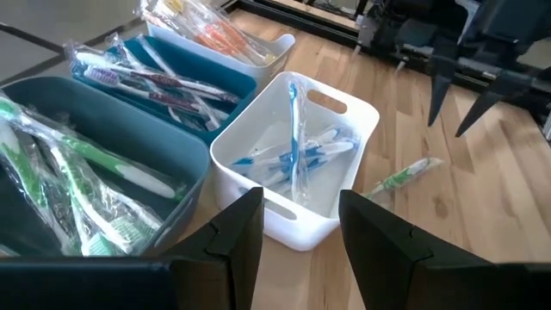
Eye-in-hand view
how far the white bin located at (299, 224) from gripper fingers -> 5.8 inches
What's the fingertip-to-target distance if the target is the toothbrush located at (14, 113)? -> 10.5 inches
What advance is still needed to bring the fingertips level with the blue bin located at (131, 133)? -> 7.0 inches
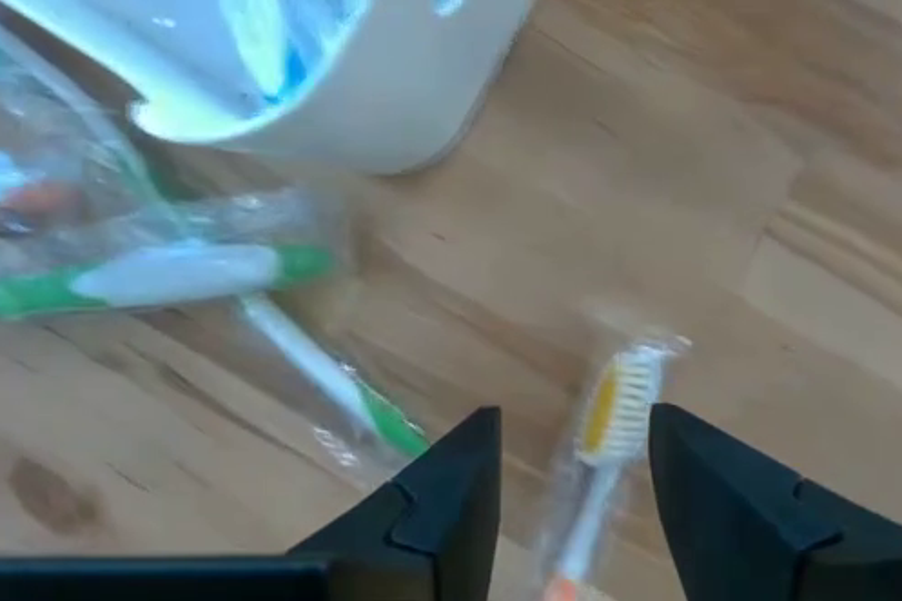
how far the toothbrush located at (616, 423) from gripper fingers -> 1.6 inches
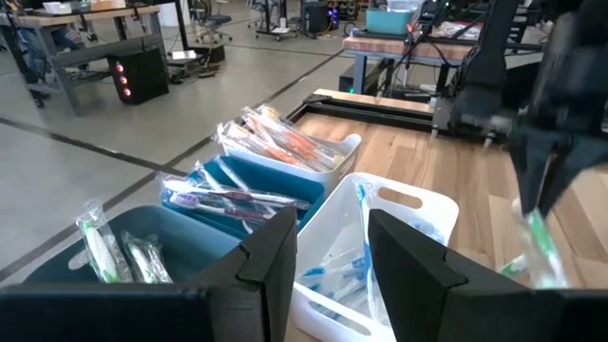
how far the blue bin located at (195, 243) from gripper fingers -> 11.0 inches
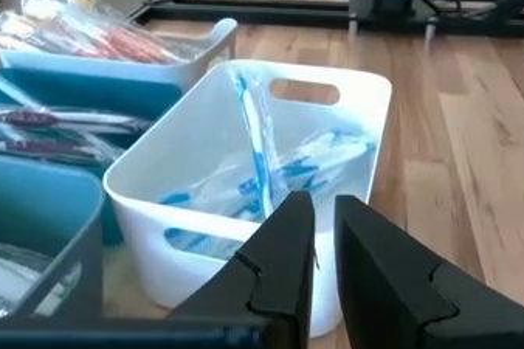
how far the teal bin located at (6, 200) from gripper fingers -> 10.0 inches
